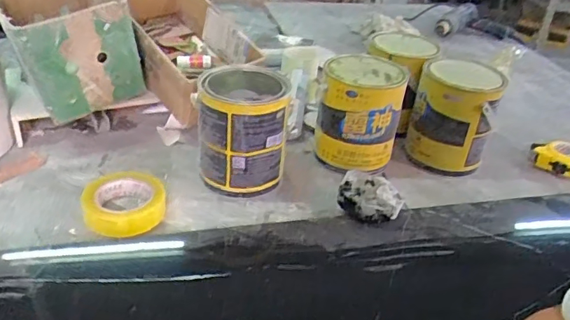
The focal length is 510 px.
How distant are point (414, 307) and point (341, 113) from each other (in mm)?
334

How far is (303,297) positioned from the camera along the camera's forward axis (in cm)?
64.3

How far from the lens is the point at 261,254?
0.688 m

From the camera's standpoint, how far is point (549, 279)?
2.283ft

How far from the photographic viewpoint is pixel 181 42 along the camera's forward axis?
1009 mm

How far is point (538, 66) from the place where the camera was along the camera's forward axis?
140.9 centimetres

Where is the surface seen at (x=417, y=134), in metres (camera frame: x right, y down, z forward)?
(0.236, -0.046, 0.907)

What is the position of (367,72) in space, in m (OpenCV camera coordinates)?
(0.139, -0.148, 0.855)

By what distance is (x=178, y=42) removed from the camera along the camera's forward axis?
40.27 inches

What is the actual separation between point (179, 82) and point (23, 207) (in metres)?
0.300

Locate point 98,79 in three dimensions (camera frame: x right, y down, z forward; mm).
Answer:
(-301, -131, 818)

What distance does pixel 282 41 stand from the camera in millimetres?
1381

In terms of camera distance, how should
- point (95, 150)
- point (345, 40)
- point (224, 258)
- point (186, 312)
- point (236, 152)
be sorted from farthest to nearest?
point (345, 40) → point (95, 150) → point (236, 152) → point (224, 258) → point (186, 312)

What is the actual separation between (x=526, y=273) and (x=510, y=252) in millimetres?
42

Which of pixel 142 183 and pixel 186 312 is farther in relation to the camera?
pixel 142 183

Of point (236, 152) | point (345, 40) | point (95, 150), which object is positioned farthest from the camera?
point (345, 40)

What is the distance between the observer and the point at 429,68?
0.909 metres

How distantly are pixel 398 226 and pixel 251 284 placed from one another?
0.252 m

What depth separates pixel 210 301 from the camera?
2.025 feet

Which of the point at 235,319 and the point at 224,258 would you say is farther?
the point at 224,258

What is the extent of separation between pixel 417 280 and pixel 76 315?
0.430m

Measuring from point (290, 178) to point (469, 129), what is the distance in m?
0.318

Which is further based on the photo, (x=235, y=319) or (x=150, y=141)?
(x=150, y=141)
